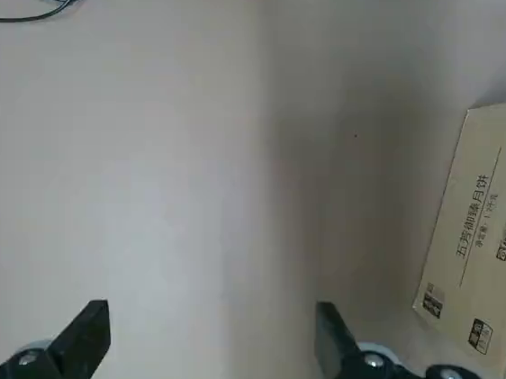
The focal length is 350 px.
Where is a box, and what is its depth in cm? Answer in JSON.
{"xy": [468, 293], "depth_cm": 46.3}
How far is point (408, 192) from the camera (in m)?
0.57
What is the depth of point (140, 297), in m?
0.58
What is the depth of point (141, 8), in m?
0.53
